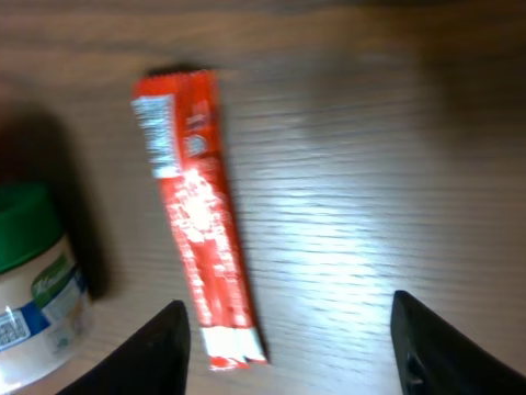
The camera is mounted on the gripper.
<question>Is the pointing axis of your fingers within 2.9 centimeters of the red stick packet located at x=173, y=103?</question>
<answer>nope</answer>
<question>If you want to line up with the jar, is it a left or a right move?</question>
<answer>left</answer>
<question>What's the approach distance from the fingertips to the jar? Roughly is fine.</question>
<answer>5 centimeters</answer>
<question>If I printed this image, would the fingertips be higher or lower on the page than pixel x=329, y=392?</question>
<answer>higher</answer>
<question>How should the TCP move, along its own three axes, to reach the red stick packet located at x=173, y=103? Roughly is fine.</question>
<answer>4 centimeters to the left, 5 centimeters up, 7 centimeters forward</answer>
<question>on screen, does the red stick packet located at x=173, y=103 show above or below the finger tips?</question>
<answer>above</answer>
